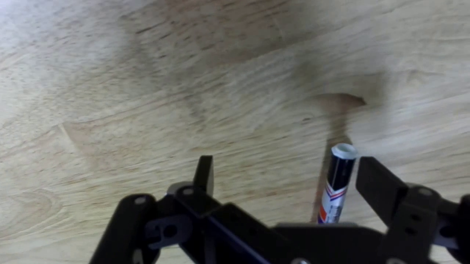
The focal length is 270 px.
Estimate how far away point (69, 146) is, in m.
0.226
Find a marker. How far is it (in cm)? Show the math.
Pixel: (334, 189)
Opposite edges: (326, 182), (347, 186)
Apparent size = √((347 - 326)² + (186 - 182)²) = 21 px
Physical size ≈ 1.4 cm
Distance = focal length · physical size / apparent size = 270 · 1.4 / 21 = 18.0 cm
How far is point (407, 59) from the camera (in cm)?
15.7
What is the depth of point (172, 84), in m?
0.187
